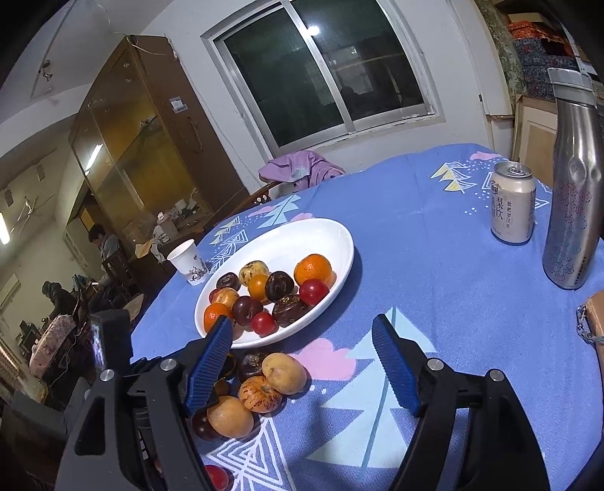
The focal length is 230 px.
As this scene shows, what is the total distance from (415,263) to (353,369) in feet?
0.49

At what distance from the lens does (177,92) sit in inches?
39.62

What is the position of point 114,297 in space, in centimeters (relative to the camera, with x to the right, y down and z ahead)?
(-176.5, 37.0, 161.9)

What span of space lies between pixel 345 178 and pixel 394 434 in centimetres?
56.2

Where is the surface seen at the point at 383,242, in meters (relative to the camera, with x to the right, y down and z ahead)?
(0.116, -0.022, 0.322)

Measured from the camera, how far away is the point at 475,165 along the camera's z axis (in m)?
0.36

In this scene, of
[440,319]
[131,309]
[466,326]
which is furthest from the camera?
[131,309]

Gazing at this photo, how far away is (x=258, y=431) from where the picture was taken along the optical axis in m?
0.17

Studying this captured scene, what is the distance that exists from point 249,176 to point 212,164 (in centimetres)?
30.1

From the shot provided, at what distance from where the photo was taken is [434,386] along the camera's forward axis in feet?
0.20

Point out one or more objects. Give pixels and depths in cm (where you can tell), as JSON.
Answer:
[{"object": "white oval plate", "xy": [340, 242], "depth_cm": 32.3}, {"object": "steel bottle", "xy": [572, 181]}, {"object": "paper cup", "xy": [188, 261], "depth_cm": 44.4}, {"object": "drink can", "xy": [512, 202]}]

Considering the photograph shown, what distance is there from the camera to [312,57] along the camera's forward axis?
1.05 metres

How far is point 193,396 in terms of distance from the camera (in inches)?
2.55

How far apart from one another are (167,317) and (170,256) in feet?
0.45

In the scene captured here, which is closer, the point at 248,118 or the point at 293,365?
the point at 293,365

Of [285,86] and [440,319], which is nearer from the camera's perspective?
[440,319]

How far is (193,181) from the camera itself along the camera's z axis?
1141 millimetres

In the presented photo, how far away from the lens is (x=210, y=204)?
1.25m
